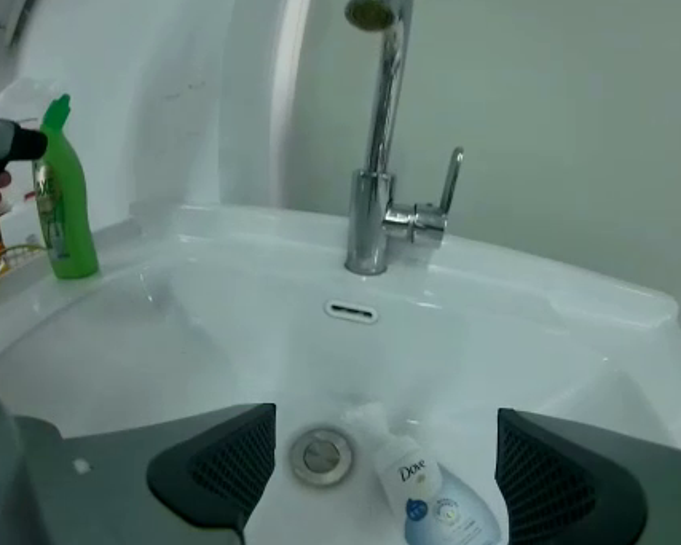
How far from the camera would you say point (472, 402) is?
A. 44.6 centimetres
B. 21.2 centimetres
B
Need depth of point (466, 217) from the camera.
A. 38.1 centimetres
B. 59.9 centimetres
C. 147.7 centimetres
D. 94.0 centimetres
A
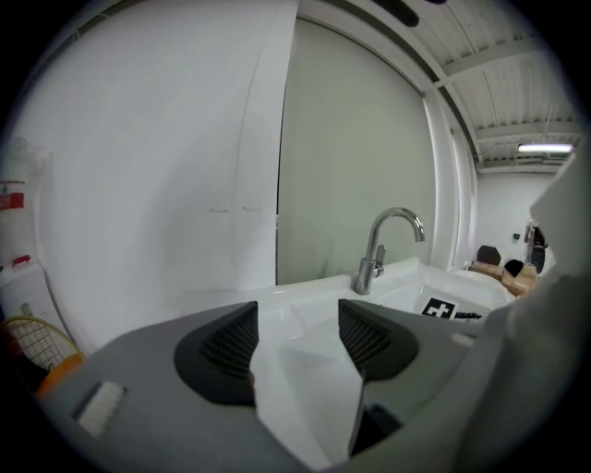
How far from the camera would you say the chrome faucet seen at (380, 250) is?
A. 80.5 centimetres
B. 41.5 centimetres
B
Need depth of point (295, 248) from the camera.
A. 25.8 centimetres
B. 99.0 centimetres
C. 193.9 centimetres
D. 50.5 centimetres
D
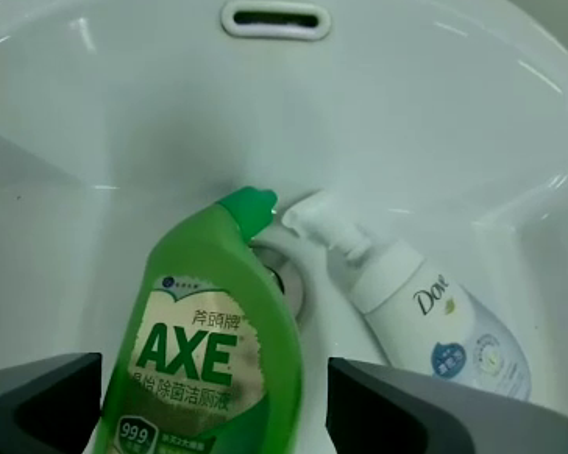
How far from the camera would you say point (13, 314) is?
A. 4.9 centimetres
B. 9.1 centimetres
C. 2.6 centimetres
B
Need depth of point (72, 231) from the camera.
A. 13.1 centimetres
B. 7.3 centimetres
A
